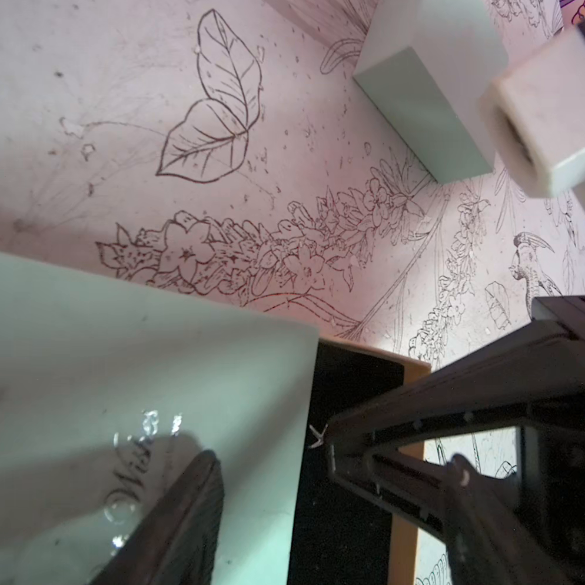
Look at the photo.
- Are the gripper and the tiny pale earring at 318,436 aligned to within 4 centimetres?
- yes
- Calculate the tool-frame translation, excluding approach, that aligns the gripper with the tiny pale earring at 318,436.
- 0.5 centimetres left, then 2.9 centimetres down
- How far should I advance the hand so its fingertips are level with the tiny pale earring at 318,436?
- 3.4 centimetres
